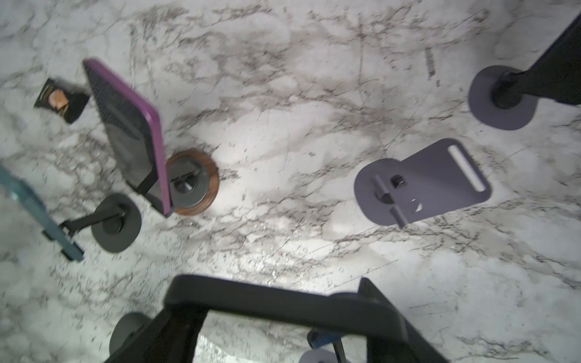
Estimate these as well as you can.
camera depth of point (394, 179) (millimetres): 216
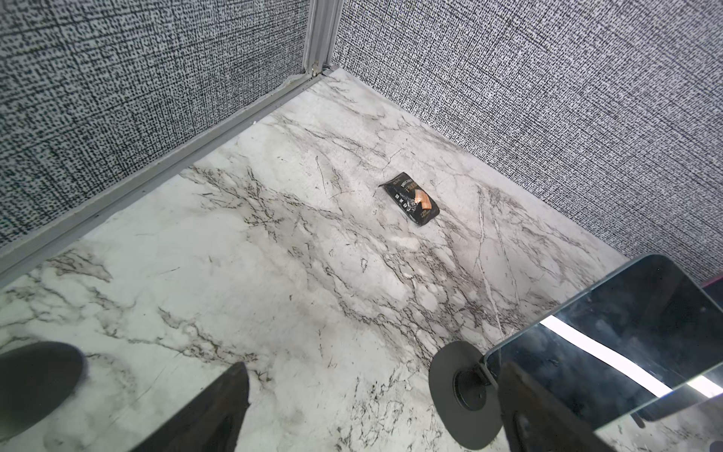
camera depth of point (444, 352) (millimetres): 256
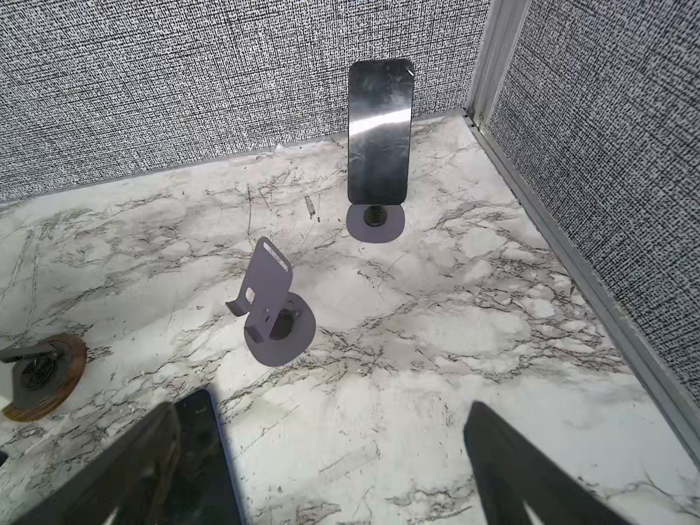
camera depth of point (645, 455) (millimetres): 281
